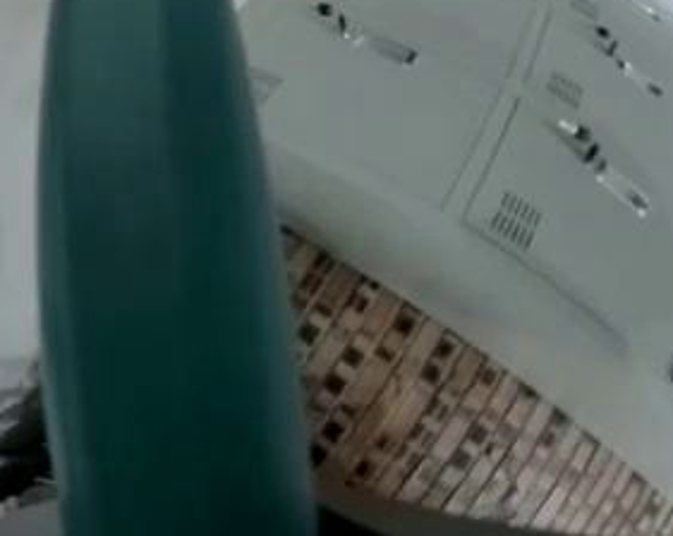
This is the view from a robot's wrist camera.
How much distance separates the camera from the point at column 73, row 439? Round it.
The point at column 73, row 439 appears at a camera distance of 5 centimeters.
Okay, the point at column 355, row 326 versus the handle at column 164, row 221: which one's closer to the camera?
Of the point at column 355, row 326 and the handle at column 164, row 221, the camera is closer to the handle at column 164, row 221.
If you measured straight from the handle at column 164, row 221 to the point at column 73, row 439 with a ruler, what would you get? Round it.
The Euclidean distance from the handle at column 164, row 221 to the point at column 73, row 439 measures 5 centimeters.
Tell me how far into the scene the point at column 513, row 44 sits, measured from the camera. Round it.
From where the picture was taken, the point at column 513, row 44 is about 61 centimeters away.
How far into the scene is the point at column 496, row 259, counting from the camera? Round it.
The distance from the camera to the point at column 496, row 259 comes out to 51 centimeters.
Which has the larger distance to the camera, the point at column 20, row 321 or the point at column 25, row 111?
Of the two, the point at column 20, row 321 and the point at column 25, row 111, the farther is the point at column 20, row 321.
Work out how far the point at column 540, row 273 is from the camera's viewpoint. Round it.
The point at column 540, row 273 has a depth from the camera of 50 centimeters.
